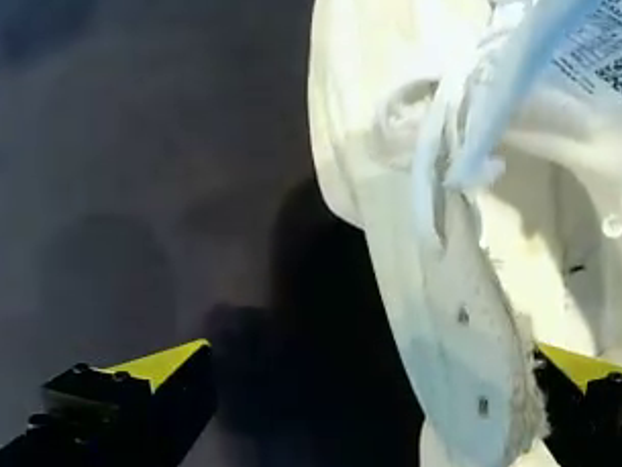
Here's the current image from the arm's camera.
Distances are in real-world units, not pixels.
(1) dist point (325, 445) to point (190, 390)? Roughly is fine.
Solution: 0.10 meters.
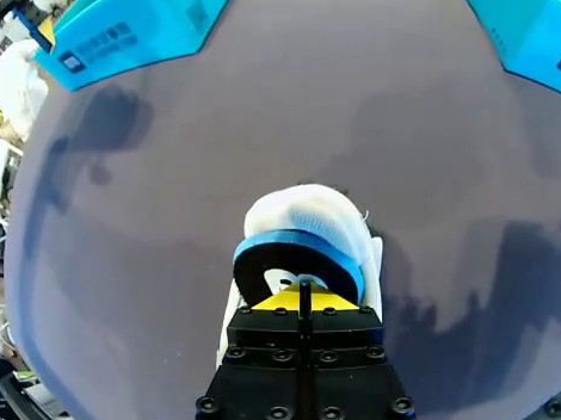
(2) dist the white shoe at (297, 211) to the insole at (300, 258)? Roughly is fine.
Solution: 0.02 meters.
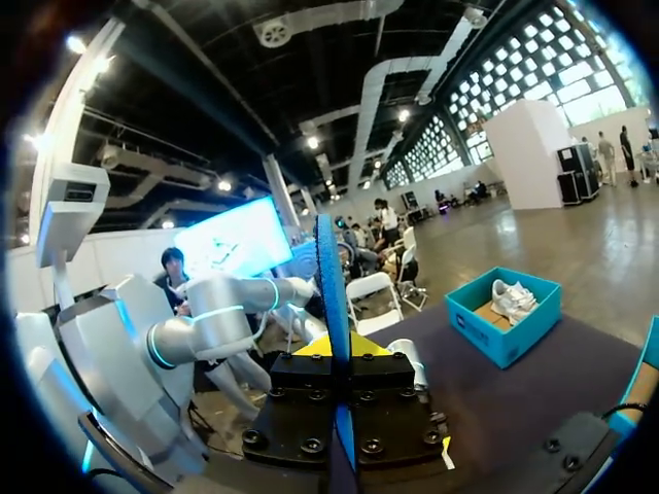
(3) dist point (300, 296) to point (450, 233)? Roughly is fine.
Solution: 5.45 meters.
